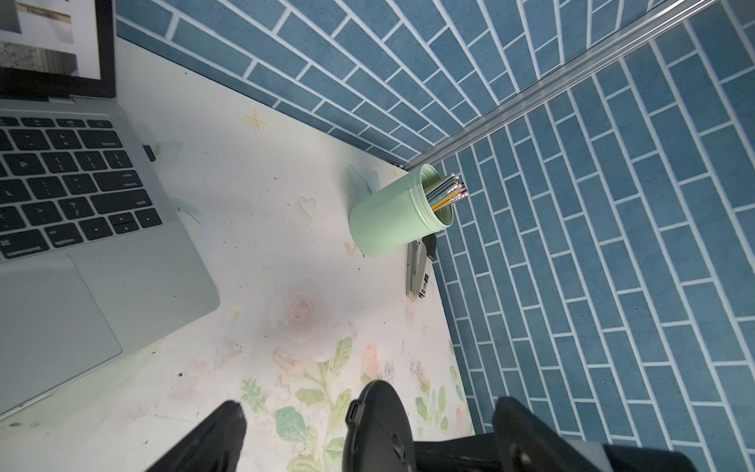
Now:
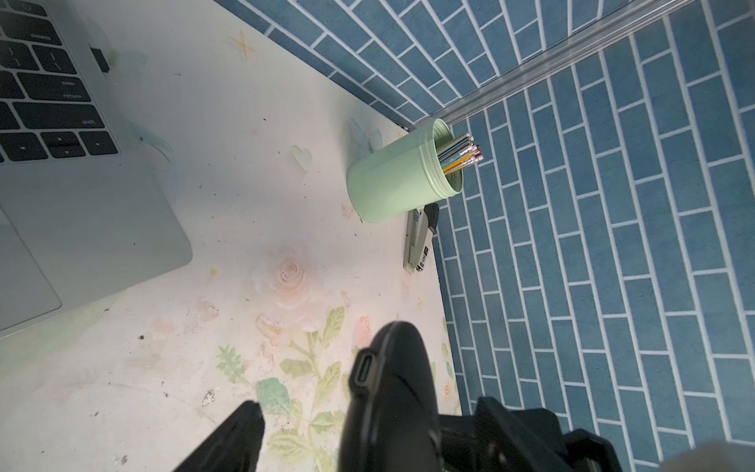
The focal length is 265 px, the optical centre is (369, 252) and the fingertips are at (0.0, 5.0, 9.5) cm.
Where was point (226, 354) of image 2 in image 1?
[249, 386]
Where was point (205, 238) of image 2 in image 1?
[229, 285]
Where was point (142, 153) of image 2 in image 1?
[179, 221]
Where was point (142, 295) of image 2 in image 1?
[180, 338]
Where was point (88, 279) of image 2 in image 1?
[141, 328]
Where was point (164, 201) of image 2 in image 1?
[197, 258]
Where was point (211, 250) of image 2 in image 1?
[235, 295]
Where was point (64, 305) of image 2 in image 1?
[124, 351]
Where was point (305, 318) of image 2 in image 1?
[316, 350]
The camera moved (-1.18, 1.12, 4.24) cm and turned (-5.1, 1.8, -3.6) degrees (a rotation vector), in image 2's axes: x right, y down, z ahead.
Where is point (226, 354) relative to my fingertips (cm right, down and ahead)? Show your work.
Match in image 1: (249, 386)
Lens distortion: small
With the camera's turn undone = (249, 386) rotated by (5.1, -1.8, 3.6) degrees = (236, 352)
Disparity in x = 236 − 226 = 10 px
Pixels from centre = 236 − 369 = -133 px
Depth = (focal length × move right − pixels from centre × move ahead) / disparity = (265 × (-1.18) − (-133) × 4.24) / 10 = (-312.7 − (-563.92)) / 10 = 251.22 / 10 = 25.1 cm
Right of the camera ≈ -13.5 cm
Down from the camera ≈ 9.0 cm
Offset = (right, down, depth) − fingertips = (-13.5, 9.0, 25.1) − (0.0, 5.0, 9.5) = (-13.5, 4.0, 15.6) cm
Between the fingers? no
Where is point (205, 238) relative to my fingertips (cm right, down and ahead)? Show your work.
Match in image 1: (229, 285)
Lens distortion: small, but non-square pixels can throw off triangulation
Estimated depth ≈ 25.4 cm
Right of the camera = (x − centre x) × depth / focal length = (205 − 369) × 25.4 / 265 = -15.7 cm
Down from the camera = (y − centre y) × depth / focal length = (238 − 252) × 25.4 / 265 = -1.3 cm
Offset = (right, down, depth) − fingertips = (-15.7, -1.3, 25.4) − (0.0, 5.0, 9.5) = (-15.7, -6.3, 15.9) cm
Between the fingers? no
